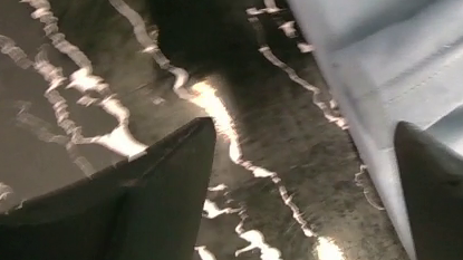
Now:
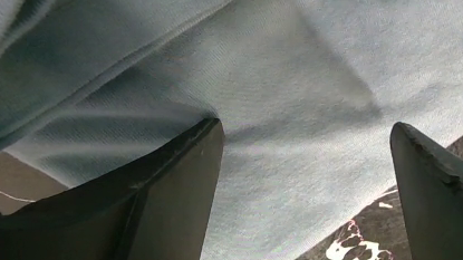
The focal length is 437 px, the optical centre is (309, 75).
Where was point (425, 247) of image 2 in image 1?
on the gripper
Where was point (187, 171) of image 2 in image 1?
on the gripper
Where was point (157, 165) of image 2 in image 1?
on the gripper
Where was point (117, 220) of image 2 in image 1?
on the gripper
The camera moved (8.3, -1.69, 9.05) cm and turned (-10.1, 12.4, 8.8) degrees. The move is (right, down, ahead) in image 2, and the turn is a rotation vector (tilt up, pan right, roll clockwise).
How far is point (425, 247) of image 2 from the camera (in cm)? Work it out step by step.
Same point in image 1: it moves with the camera, so can't triangulate
Depth ~ 11.0 cm
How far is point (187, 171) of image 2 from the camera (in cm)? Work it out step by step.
Same point in image 1: it moves with the camera, so can't triangulate
Depth ~ 11.3 cm
